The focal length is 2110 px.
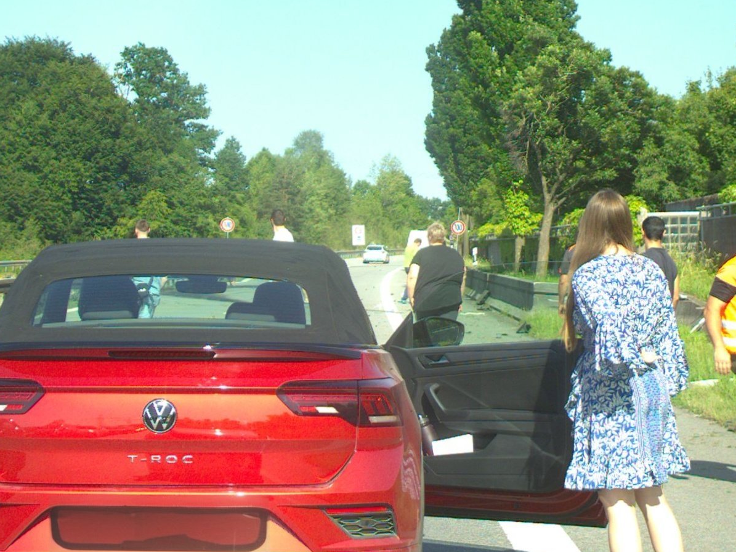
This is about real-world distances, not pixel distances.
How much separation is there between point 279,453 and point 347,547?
38 centimetres

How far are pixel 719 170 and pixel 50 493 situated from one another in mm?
46614

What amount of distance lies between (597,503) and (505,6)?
56.3 m

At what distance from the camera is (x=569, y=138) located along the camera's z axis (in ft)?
177

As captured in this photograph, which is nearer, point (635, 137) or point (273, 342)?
point (273, 342)

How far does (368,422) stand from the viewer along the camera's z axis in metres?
6.86

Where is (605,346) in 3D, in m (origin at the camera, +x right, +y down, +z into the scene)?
(0.91, 0.27, 8.10)

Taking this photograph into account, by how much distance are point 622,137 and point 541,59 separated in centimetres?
994

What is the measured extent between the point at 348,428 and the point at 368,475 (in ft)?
0.56

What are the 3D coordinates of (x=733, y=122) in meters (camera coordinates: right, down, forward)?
(8.95, -3.71, 51.83)

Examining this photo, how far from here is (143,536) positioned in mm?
6808

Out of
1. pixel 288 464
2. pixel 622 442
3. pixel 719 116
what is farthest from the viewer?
pixel 719 116

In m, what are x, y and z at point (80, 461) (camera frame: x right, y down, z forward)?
(-0.93, 0.60, 6.83)

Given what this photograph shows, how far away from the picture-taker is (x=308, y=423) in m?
6.89

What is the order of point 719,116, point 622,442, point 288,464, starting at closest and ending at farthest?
point 288,464
point 622,442
point 719,116

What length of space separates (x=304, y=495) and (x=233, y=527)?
253 millimetres

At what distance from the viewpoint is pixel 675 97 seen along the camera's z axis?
5257 centimetres

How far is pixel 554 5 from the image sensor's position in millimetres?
63966

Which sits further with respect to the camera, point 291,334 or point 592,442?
point 592,442

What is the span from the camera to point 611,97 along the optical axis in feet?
174

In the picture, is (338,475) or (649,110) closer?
(338,475)

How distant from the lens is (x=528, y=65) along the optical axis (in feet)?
209

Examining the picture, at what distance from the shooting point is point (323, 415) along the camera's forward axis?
22.6 ft
